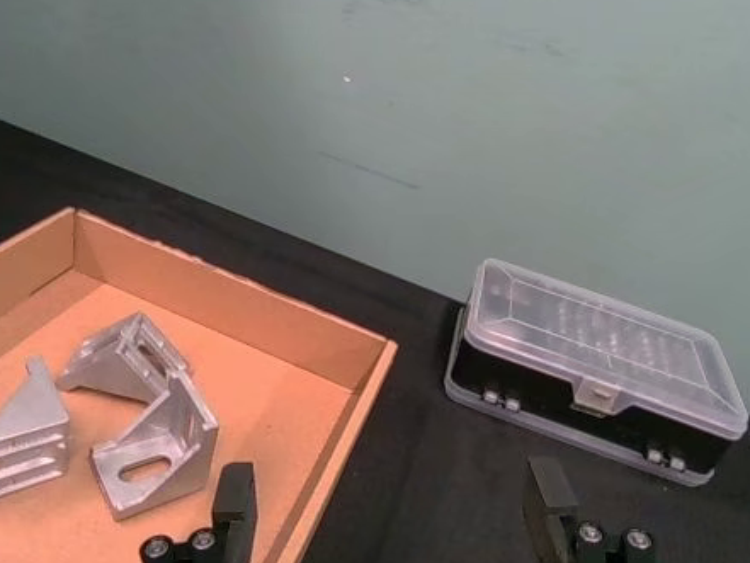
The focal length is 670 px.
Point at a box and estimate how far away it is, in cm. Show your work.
Pixel: (597, 373)
Endpoints: (458, 323), (745, 426)
Span in pixels = sqrt((745 - 458)^2 + (426 - 323)^2) = 305 px
Physical span ≈ 15.9 cm
Distance = focal length * physical span / span in pixels = 670 * 15.9 / 305 = 34.9 cm
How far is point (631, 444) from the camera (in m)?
0.366
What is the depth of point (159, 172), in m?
0.852
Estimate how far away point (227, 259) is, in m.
0.445
